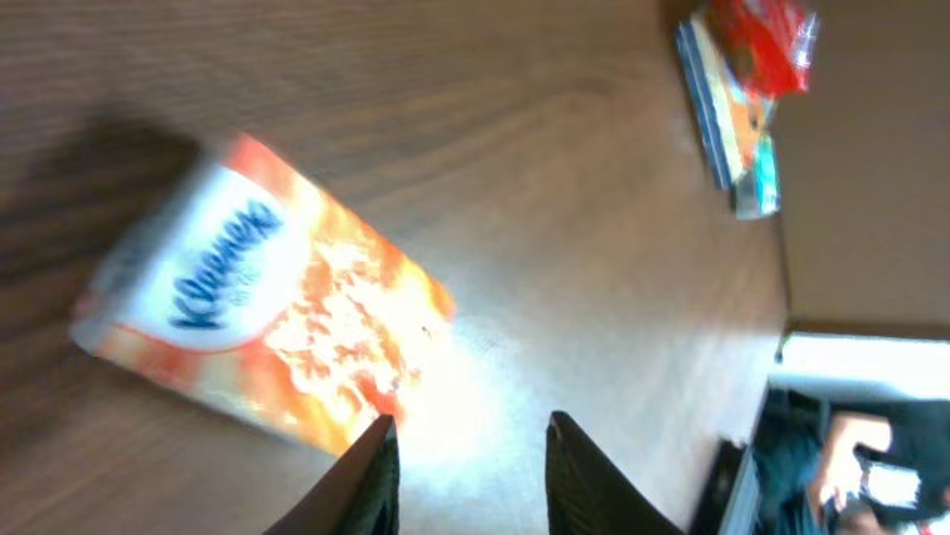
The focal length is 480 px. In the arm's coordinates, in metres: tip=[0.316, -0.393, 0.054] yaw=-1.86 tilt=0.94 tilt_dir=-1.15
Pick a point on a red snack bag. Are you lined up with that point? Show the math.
Red snack bag: at (766, 27)
Where the gripper would land if lowered vertically: (362, 410)
Offset right in the picture ≈ 0.305 m
Offset up in the picture ≈ 0.231 m
Picture right, in the arm's axes = (cos(yaw), sin(yaw)) = (cos(-1.86), sin(-1.86)) = (-0.285, -0.958)
Picture up, in the arm's axes = (-sin(yaw), cos(yaw)) = (0.958, -0.285)
Move = offset right × picture right + offset up × picture up = 0.305 × (-0.285, -0.958) + 0.231 × (0.958, -0.285) = (0.134, -0.358) m
Goal = tip + move = (0.316, -0.393) + (0.134, -0.358) = (0.450, -0.751) m
Length of the move = √(0.134² + (-0.358)²) = 0.382 m
Lined up (within 0.02 m)? 0.382 ≥ 0.02, so no
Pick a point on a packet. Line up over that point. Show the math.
Packet: at (256, 302)
Where the gripper would land if lowered vertically: (362, 410)
Offset right in the picture ≈ -0.029 m
Offset up in the picture ≈ 0.026 m
Picture right, in the arm's axes = (cos(yaw), sin(yaw)) = (cos(-1.86), sin(-1.86)) = (-0.285, -0.958)
Picture up, in the arm's axes = (-sin(yaw), cos(yaw)) = (0.958, -0.285)
Move = offset right × picture right + offset up × picture up = -0.029 × (-0.285, -0.958) + 0.026 × (0.958, -0.285) = (0.033, 0.020) m
Goal = tip + move = (0.316, -0.393) + (0.033, 0.020) = (0.349, -0.373) m
Length of the move = √(0.033² + 0.020²) = 0.039 m
Already lined up (within 0.02 m)? 0.039 ≥ 0.02, so no
